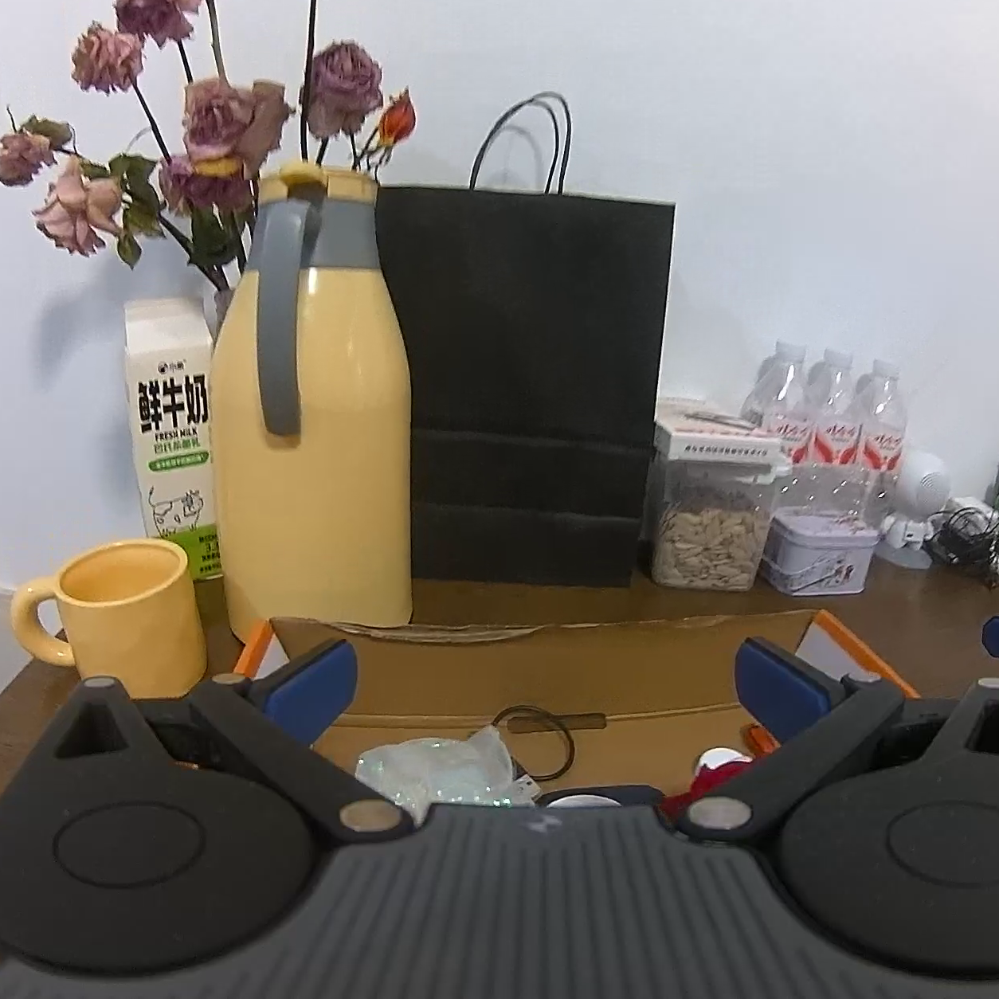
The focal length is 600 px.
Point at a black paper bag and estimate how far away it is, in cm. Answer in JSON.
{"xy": [530, 303], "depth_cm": 45.5}
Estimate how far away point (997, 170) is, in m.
0.521
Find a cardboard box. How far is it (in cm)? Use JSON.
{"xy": [645, 695], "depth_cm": 33.8}
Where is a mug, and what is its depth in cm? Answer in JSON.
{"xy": [114, 580], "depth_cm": 32.2}
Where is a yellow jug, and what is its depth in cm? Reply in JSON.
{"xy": [309, 385], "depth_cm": 31.2}
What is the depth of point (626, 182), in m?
0.525
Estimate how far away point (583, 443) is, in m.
0.485
